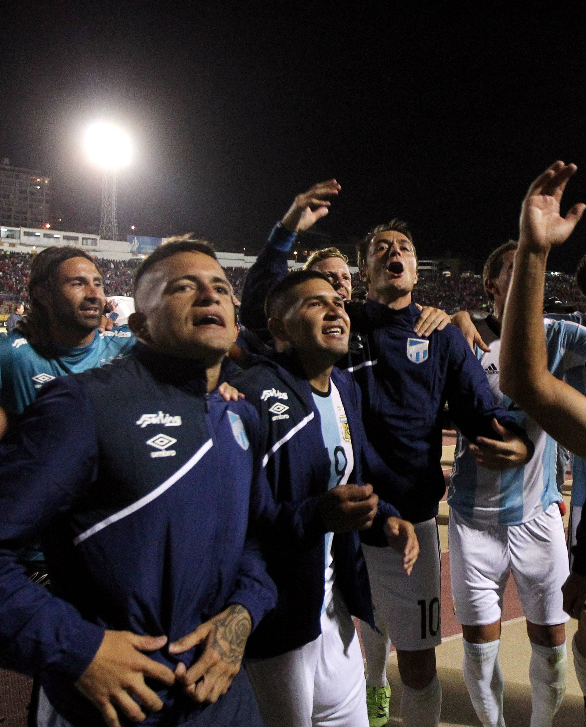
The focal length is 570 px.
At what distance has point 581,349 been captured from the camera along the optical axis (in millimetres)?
2979

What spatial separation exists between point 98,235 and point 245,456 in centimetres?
5046

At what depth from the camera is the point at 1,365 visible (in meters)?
2.89

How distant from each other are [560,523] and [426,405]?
0.99 meters

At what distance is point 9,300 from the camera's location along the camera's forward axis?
1246 inches

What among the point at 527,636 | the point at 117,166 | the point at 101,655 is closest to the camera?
the point at 101,655

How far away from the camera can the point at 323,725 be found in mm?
2104

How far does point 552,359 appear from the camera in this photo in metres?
2.98

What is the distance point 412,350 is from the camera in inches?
111

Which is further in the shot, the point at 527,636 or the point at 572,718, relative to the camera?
the point at 527,636

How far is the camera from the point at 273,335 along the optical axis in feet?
8.45

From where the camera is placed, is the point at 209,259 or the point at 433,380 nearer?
the point at 209,259

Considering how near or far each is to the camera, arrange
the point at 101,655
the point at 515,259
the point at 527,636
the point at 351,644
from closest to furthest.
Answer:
the point at 101,655, the point at 515,259, the point at 351,644, the point at 527,636

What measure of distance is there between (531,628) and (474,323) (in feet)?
5.34

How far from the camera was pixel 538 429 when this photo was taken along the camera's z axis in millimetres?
2914

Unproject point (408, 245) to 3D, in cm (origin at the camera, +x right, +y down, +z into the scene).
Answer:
(61, -62, 299)

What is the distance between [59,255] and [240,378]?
5.00ft

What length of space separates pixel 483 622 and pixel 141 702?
2.08 m

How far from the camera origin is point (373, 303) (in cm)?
299

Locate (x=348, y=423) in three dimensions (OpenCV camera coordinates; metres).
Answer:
(0.23, 0.24, 2.31)

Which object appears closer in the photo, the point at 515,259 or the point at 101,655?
the point at 101,655

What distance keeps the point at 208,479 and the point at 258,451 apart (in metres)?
0.42

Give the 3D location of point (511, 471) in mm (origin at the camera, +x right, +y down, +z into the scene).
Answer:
(1119, 553, 2895)
